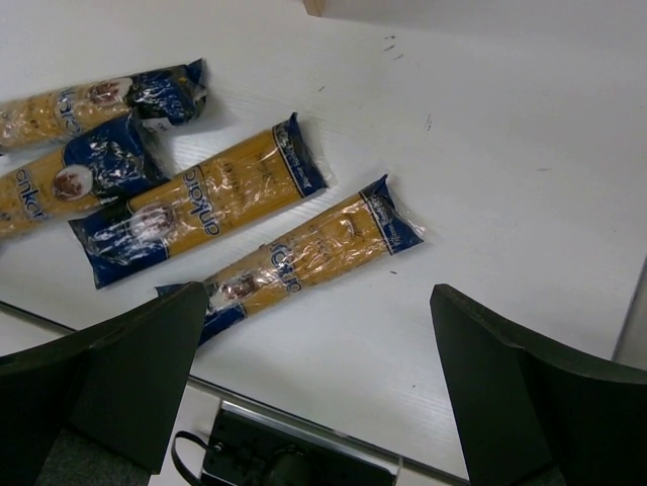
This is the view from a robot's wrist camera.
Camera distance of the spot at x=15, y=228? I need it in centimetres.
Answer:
45.8 cm
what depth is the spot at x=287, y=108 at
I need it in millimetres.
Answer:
431 mm
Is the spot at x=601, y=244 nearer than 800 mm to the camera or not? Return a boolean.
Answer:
True
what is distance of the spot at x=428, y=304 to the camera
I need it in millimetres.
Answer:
409 mm
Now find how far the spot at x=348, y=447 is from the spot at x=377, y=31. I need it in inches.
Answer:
17.3 in
